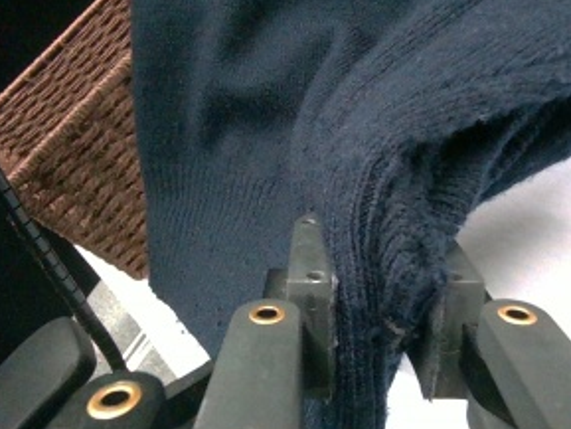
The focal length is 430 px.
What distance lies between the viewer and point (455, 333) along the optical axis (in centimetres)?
7.4

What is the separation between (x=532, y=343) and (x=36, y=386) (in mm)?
374

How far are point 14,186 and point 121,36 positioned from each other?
0.308 meters

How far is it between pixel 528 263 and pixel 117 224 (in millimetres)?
272

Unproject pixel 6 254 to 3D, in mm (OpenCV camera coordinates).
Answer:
(-766, 110, 1263)

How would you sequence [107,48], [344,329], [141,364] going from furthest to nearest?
[141,364]
[107,48]
[344,329]

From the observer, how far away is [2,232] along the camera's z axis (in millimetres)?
1239

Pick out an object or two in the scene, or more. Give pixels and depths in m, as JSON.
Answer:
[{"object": "cloth", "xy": [384, 248], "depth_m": 0.081}]

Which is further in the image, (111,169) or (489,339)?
(111,169)

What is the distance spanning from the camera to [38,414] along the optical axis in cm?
32.5

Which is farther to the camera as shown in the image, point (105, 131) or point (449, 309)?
point (105, 131)

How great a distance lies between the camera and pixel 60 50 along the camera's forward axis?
1.623ft

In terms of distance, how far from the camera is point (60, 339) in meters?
0.366

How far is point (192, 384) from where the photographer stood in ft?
0.226

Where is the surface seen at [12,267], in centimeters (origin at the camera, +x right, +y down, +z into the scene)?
(-76.4, 15.1, 128.5)

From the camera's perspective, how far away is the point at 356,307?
8.1 centimetres

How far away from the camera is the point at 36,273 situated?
52.21 inches

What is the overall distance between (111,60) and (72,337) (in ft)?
1.062
